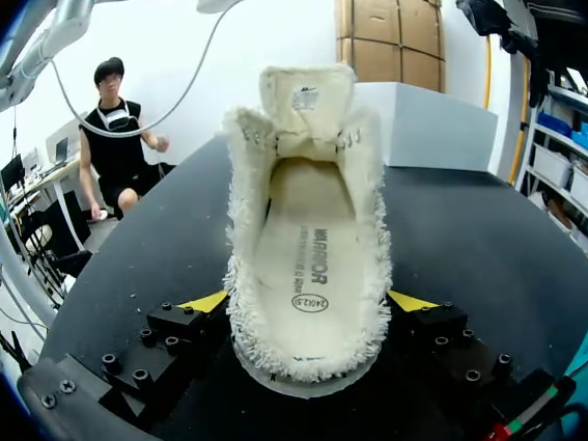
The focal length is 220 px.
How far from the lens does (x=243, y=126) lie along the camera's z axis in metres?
0.117

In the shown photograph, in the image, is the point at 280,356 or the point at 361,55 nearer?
the point at 280,356

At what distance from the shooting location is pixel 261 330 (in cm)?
7.2

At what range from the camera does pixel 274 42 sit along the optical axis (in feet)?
3.534

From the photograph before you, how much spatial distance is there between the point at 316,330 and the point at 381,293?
0.106 feet

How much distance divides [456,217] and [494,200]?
0.130 metres

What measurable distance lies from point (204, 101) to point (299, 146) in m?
1.484

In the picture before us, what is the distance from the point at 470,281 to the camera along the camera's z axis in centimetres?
12.2

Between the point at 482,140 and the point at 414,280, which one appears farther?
the point at 482,140

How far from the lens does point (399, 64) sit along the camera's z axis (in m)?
1.059

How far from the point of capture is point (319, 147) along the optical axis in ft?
0.566

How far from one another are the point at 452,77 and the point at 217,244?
1.820 meters

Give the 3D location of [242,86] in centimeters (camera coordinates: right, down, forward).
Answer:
(-36.3, -89.0, 124.6)

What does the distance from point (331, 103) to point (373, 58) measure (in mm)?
1388

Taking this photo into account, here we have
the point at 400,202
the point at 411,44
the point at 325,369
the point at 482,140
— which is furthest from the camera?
the point at 411,44

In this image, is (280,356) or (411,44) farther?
(411,44)

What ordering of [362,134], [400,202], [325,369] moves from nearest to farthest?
1. [325,369]
2. [362,134]
3. [400,202]

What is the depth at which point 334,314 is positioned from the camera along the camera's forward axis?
93 mm

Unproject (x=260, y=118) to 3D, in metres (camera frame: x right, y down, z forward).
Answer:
(-0.024, -0.070, 0.140)

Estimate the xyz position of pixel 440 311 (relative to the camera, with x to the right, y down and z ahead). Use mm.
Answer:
(57, 37, 67)

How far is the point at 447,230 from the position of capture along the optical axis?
0.179m

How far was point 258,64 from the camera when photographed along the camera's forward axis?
1.167m

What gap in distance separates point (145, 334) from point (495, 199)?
0.414 m
